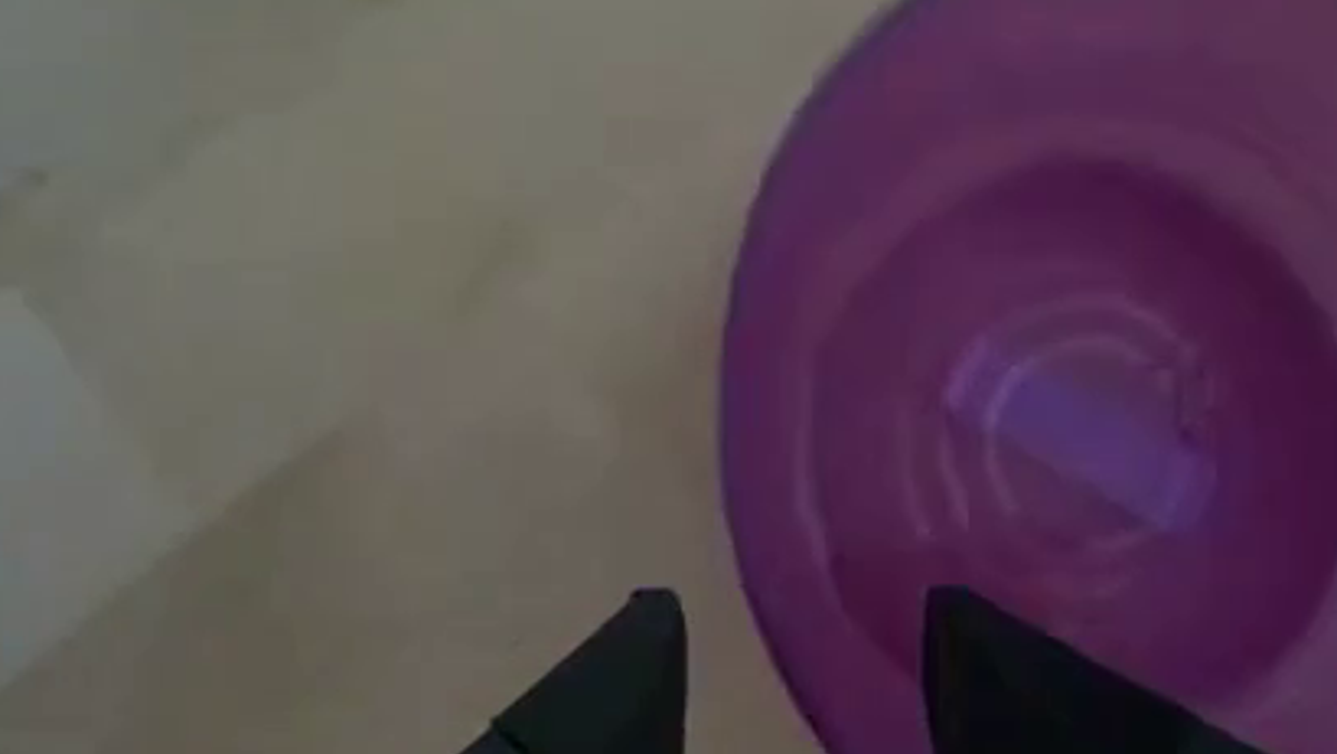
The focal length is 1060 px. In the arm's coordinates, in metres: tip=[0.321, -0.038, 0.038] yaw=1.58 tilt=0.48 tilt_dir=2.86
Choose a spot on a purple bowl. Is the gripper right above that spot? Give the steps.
Purple bowl: pixel (1198, 412)
Spot straight below the gripper: (747, 620)
Offset right in the picture ≈ 0.065 m
Offset up in the picture ≈ 0.028 m
Picture right, in the arm's axes = (cos(yaw), sin(yaw)) = (cos(1.58), sin(1.58)) = (-0.009, 1.000)
Picture up, in the arm's axes = (-sin(yaw), cos(yaw)) = (-1.000, -0.009)
Move = offset right × picture right + offset up × picture up = 0.065 × (-0.009, 1.000) + 0.028 × (-1.000, -0.009) = (-0.029, 0.065) m
Goal = tip + move = (0.321, -0.038) + (-0.029, 0.065) = (0.292, 0.027) m
Length of the move = √((-0.029)² + 0.065²) = 0.071 m
Lined up (within 0.02 m)? 0.071 ≥ 0.02, so no
